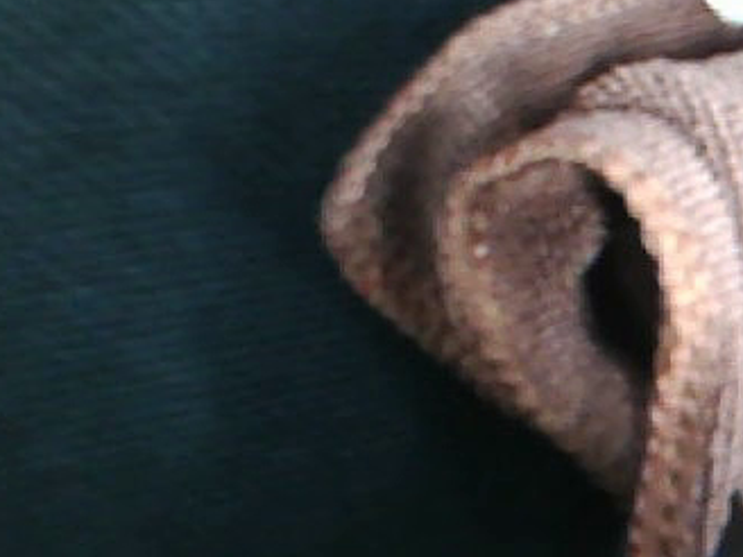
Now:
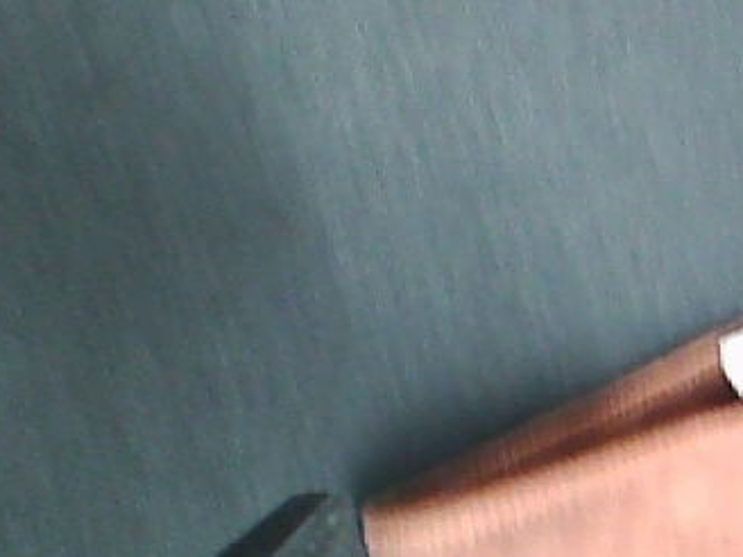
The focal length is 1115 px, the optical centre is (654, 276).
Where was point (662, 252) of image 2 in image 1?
out of view
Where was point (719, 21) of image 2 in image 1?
out of view
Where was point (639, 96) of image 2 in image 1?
out of view
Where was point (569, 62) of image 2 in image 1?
out of view
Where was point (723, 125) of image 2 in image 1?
out of view
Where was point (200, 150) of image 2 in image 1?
out of view
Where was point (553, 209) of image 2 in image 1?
out of view
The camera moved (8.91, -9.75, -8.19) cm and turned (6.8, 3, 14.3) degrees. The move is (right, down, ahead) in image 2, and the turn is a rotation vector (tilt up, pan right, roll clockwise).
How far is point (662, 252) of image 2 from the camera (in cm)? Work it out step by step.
Match in image 1: out of view, so can't triangulate
Depth by eye ≈ 27.3 cm
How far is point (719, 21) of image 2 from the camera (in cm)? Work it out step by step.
Match in image 1: out of view, so can't triangulate
Depth by eye ≈ 29.0 cm
